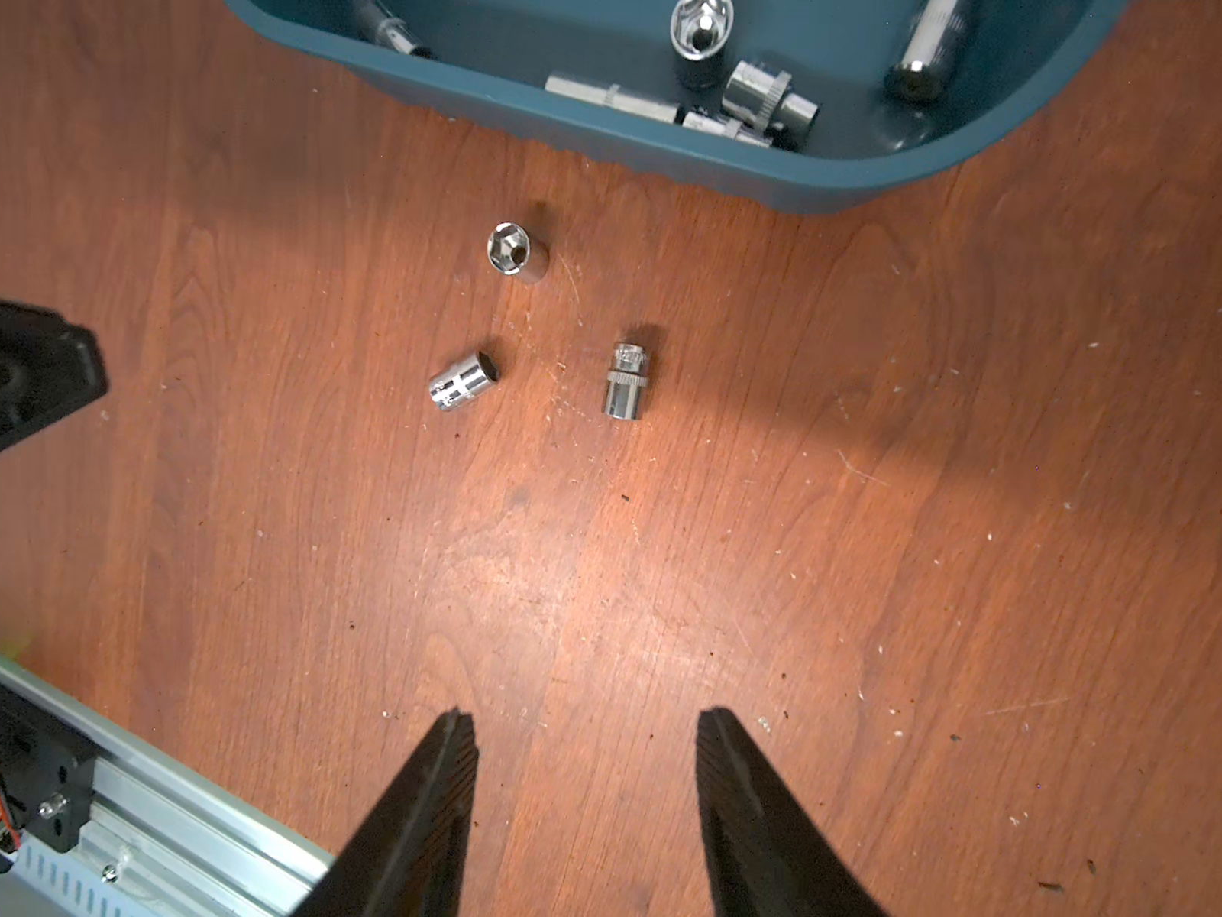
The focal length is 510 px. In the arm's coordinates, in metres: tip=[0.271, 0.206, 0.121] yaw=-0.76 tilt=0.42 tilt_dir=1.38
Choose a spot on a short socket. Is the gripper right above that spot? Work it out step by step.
Short socket: at (518, 256)
Spot straight below the gripper: (663, 560)
Gap right in the image ≈ -0.055 m
Gap up in the image ≈ 0.109 m
Image right, in the arm's axes = (cos(yaw), sin(yaw)) = (cos(-0.76), sin(-0.76)) = (0.725, -0.689)
Image up, in the arm's axes = (-sin(yaw), cos(yaw)) = (0.689, 0.725)
Move = gap right × image right + gap up × image up = -0.055 × (0.725, -0.689) + 0.109 × (0.689, 0.725) = (0.035, 0.117) m
Target = tip + move = (0.271, 0.206) + (0.035, 0.117) = (0.306, 0.323) m
Length of the move = √(0.035² + 0.117²) = 0.122 m
Lined up (within 0.02 m)? 0.122 ≥ 0.02, so no
